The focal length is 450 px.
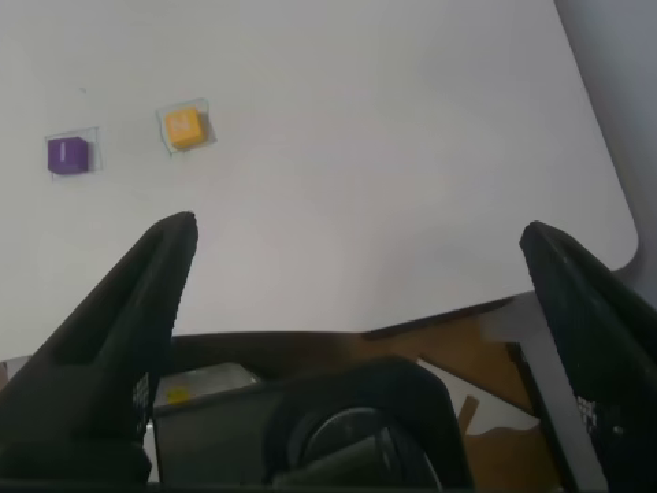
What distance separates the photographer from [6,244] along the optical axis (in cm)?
40.5

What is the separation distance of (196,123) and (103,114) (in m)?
0.10

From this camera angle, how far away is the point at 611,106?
407 millimetres

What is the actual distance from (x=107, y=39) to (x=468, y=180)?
1.214 feet

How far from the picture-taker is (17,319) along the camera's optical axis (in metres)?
0.39

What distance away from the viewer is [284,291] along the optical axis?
15.08 inches

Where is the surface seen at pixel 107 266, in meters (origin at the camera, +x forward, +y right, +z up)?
(0.395, -0.198, -0.018)

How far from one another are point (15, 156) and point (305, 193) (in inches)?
11.09

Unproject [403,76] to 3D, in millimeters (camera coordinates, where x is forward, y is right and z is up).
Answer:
(406, 68, 155)

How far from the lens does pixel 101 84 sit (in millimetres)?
424

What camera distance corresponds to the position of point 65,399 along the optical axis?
7.0cm

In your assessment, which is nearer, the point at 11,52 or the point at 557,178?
the point at 557,178

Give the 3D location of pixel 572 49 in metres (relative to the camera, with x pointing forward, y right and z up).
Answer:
(0.433, 0.238, 0.191)

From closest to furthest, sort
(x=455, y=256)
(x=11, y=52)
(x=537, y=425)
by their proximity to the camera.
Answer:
1. (x=455, y=256)
2. (x=11, y=52)
3. (x=537, y=425)

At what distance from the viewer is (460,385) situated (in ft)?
3.23

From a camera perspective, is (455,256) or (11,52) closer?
(455,256)

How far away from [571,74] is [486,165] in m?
0.11

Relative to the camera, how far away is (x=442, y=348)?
3.284ft

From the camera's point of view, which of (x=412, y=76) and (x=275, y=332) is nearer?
(x=275, y=332)

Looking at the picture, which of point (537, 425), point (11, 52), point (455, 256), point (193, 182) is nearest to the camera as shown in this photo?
point (455, 256)

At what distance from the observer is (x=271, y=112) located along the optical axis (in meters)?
0.41

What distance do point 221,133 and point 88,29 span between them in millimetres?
178

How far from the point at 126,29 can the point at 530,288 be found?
445 millimetres
